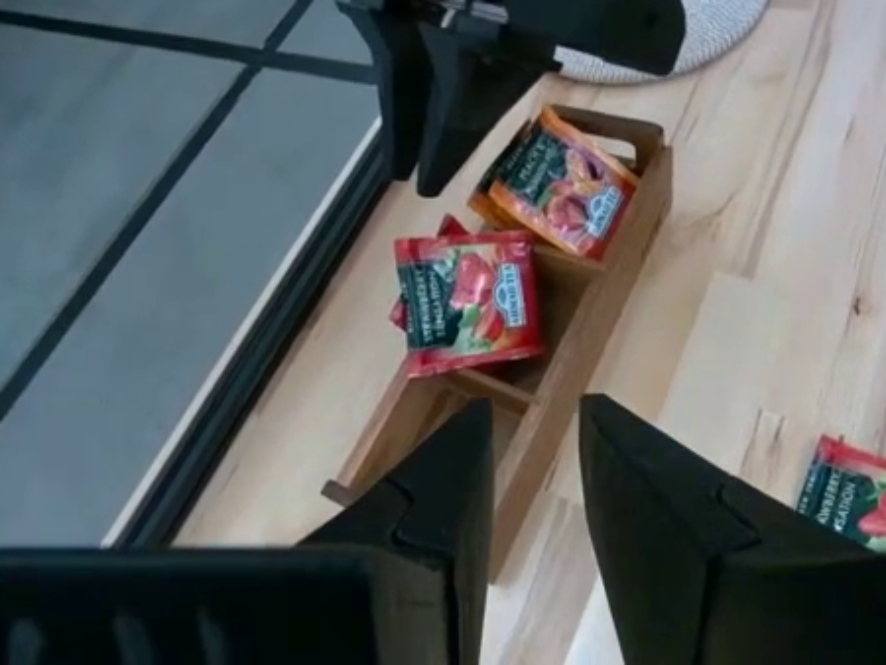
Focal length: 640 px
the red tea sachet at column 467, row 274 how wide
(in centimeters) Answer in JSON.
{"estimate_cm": 6.7}
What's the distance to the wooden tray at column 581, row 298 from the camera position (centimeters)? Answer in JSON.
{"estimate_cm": 34.1}
